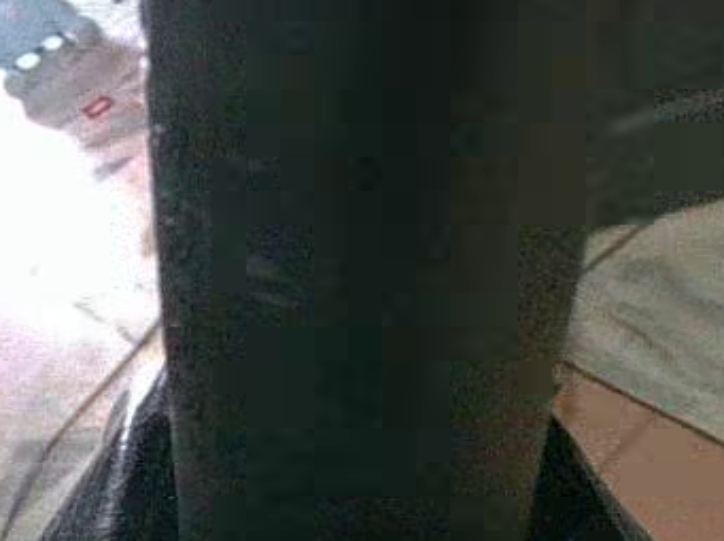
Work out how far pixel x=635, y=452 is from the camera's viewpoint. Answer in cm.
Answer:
94.1cm.
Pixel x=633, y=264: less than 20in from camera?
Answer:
No.
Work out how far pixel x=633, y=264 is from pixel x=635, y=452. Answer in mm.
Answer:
267mm.
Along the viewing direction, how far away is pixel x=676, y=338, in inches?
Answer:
40.1in.
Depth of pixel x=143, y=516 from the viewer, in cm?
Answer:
6.2cm.
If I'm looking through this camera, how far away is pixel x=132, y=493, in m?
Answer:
0.063m.
